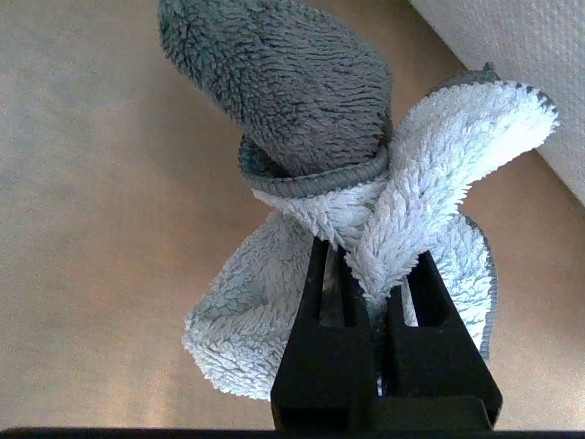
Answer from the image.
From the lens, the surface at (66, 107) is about 19 centimetres away.
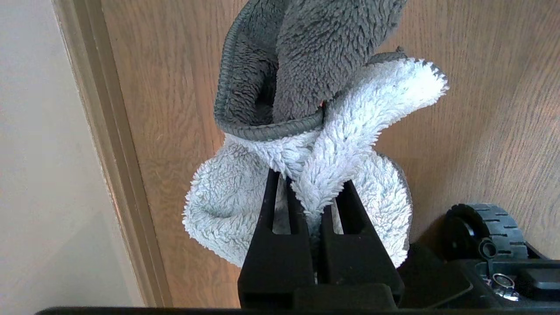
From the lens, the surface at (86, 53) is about 39 centimetres away.
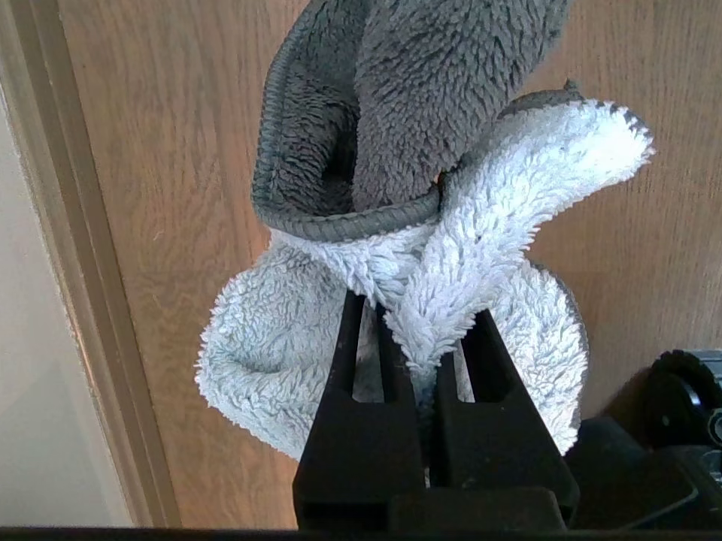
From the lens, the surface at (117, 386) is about 52 centimetres away.
